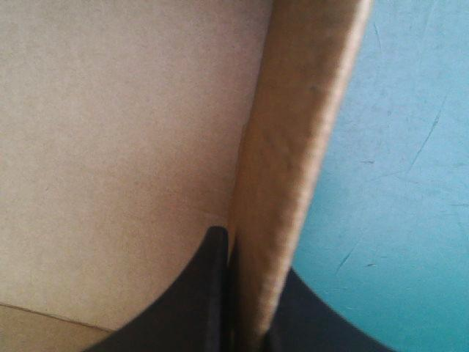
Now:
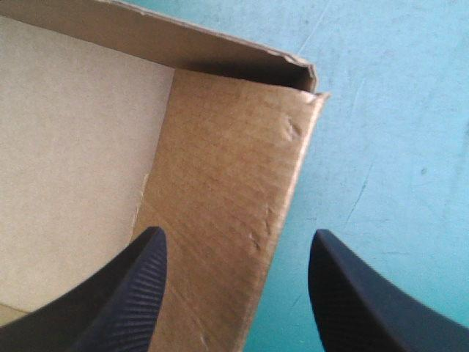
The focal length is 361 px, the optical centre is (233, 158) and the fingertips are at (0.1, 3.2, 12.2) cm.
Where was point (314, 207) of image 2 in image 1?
[371, 148]
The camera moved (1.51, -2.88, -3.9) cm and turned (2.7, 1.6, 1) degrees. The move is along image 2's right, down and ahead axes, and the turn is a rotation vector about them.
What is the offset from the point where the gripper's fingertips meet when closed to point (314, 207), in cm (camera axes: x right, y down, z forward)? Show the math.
In image 1: (371, 148)
Lens distortion: small
With the camera's turn undone = (371, 148) rotated by (-2.7, -1.6, -1) degrees = (359, 163)
Shift in x = 359 - 314 = 45 px
Pixels from centre = 359 - 233 = 126 px
Depth = (focal length * move right - pixels from centre * move ahead) / shift = (361 * 1.51 - 126 * (-3.9)) / 45 = (545.11 - (-491.4)) / 45 = 1036.51 / 45 = 23.0 cm
Right of the camera = (x - centre x) * depth / focal length = (314 - 233) * 23.0 / 361 = 5.2 cm
Down from the camera = (y - centre y) * depth / focal length = (207 - 158) * 23.0 / 361 = 3.1 cm
Offset = (right, down, depth) - fingertips = (5.2, 3.1, 23.0) - (0.1, 3.2, 12.2) = (5.1, -0.1, 10.8) cm
Between the fingers? no
